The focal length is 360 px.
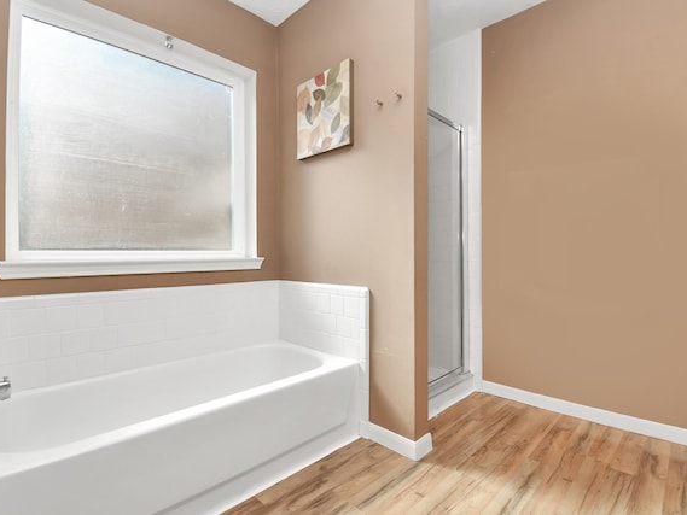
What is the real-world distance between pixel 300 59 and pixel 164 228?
1394 mm

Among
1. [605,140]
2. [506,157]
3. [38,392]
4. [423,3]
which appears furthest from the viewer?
[506,157]

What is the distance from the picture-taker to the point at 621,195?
2139 millimetres

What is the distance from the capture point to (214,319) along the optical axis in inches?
87.4

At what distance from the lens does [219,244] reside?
237 cm

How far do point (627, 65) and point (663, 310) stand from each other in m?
1.39

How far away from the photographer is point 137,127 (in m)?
2.02

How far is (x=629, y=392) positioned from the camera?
2129 mm

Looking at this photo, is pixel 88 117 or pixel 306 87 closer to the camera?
pixel 88 117

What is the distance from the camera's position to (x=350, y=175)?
2091mm

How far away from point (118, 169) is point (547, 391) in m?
2.95

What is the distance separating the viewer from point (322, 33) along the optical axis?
2215 mm

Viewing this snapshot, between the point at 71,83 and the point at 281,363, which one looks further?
the point at 281,363

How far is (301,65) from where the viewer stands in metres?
2.37

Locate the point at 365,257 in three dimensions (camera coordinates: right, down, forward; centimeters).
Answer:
(12, 0, 203)

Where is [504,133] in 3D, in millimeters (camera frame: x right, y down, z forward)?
(1131, -880, 2607)

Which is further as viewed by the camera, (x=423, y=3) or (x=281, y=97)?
(x=281, y=97)

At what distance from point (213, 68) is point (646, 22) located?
2524 millimetres

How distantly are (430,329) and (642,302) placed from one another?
1.22m

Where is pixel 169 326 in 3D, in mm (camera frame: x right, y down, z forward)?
(-991, 391, 2028)

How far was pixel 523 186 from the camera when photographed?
252 centimetres

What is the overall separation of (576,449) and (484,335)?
91 centimetres

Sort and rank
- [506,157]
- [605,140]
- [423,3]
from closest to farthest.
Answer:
[423,3] → [605,140] → [506,157]
